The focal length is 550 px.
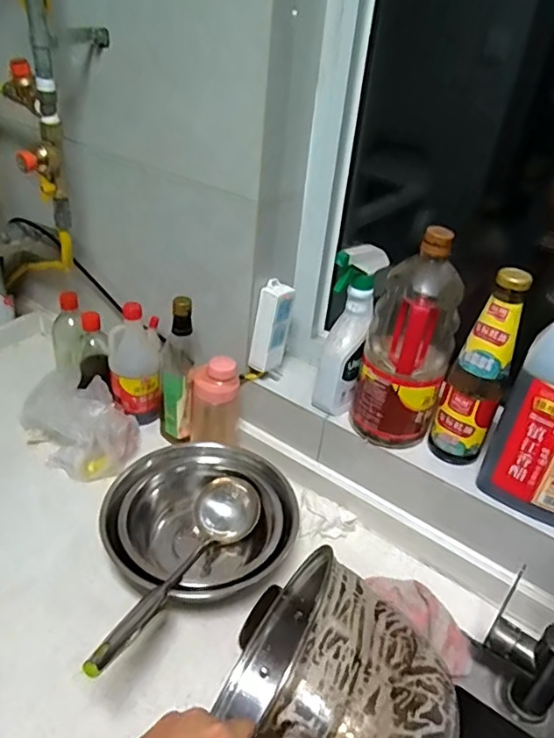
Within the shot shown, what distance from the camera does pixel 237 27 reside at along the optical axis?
676mm

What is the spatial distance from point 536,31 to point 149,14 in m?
1.90

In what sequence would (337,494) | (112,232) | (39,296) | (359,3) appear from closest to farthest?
(359,3) → (337,494) → (112,232) → (39,296)

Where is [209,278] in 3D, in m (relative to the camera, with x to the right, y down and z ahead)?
(-0.104, -0.141, 0.863)

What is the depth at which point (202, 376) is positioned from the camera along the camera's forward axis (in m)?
0.80

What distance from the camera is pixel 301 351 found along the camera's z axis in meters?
0.90

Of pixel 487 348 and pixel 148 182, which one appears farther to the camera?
pixel 148 182

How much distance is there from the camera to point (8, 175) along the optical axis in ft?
3.27

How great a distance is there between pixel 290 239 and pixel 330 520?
1.365ft

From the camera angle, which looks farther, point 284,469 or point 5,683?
point 284,469

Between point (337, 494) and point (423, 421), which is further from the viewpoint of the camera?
point (337, 494)

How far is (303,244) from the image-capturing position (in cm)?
82.6

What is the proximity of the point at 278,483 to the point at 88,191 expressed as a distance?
0.59m

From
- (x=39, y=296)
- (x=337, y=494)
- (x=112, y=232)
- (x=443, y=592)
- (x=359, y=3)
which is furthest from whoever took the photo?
(x=39, y=296)

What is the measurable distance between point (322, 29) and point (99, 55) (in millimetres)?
327

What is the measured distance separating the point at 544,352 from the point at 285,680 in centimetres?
43.4

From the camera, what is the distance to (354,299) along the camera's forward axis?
2.422 ft

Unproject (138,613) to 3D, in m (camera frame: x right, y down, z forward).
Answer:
(-0.140, 0.246, 0.557)

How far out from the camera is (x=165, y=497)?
786 mm

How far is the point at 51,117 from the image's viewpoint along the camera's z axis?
74.6 cm

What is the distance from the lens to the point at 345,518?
2.650ft

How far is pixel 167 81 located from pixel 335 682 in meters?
0.76

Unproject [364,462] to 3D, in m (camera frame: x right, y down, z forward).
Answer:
(0.125, 0.134, 0.797)
